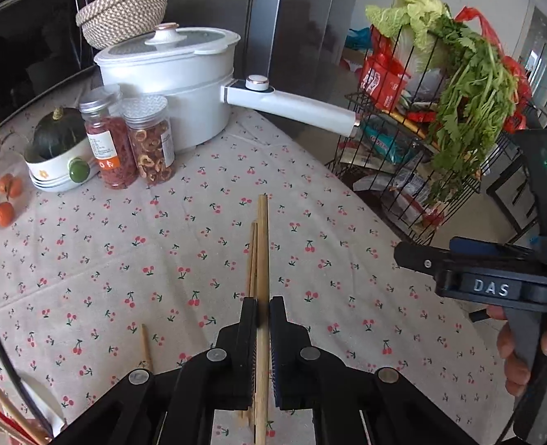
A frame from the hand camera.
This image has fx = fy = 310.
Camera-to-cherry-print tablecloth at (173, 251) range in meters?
0.285 m
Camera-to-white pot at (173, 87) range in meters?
0.289 m
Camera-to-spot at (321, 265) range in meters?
0.303 m
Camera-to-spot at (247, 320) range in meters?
0.088 m
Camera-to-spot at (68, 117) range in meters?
0.276 m
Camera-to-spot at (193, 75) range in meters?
0.293 m
